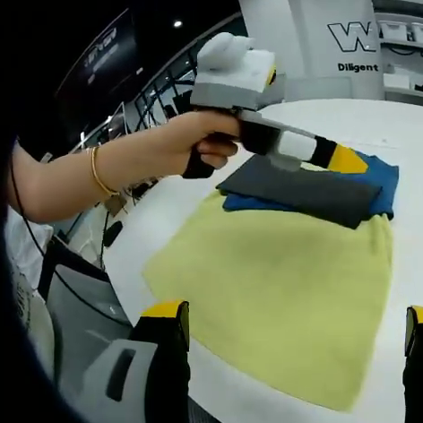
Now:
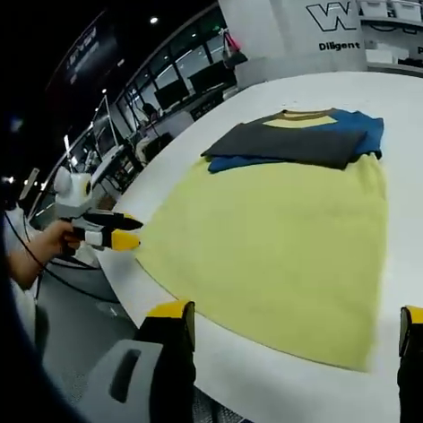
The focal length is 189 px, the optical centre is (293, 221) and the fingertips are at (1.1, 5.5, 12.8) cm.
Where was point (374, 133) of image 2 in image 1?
[388, 188]
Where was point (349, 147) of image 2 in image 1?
[362, 206]
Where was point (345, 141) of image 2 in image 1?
[360, 198]
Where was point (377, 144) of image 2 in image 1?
[390, 203]
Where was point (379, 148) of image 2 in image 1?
[392, 208]
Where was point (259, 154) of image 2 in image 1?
[274, 199]
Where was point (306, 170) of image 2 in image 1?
[318, 225]
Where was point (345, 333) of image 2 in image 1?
[338, 381]
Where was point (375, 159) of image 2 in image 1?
[387, 220]
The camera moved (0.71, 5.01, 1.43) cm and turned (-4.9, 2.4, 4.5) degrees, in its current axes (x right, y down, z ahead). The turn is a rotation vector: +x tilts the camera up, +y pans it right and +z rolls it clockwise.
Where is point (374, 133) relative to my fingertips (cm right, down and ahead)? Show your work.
In image 1: (388, 188)
Lens distortion: too large to triangulate
Depth ≈ 26.2 cm
Right of the camera ≈ 12.9 cm
Down from the camera ≈ -14.0 cm
From the fingertips = (right, down, depth) − fingertips = (12.9, -14.0, 26.2) − (1.1, 5.5, 12.8) = (11.8, -19.5, 13.4) cm
Between the fingers? no
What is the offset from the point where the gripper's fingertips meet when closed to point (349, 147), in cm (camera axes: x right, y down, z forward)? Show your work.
In image 1: (362, 206)
Lens distortion: too large to triangulate
Depth ≈ 24.7 cm
Right of the camera ≈ 7.9 cm
Down from the camera ≈ -10.5 cm
From the fingertips = (right, down, depth) − fingertips = (7.9, -10.5, 24.7) − (1.1, 5.5, 12.8) = (6.8, -16.0, 11.9) cm
Between the fingers? no
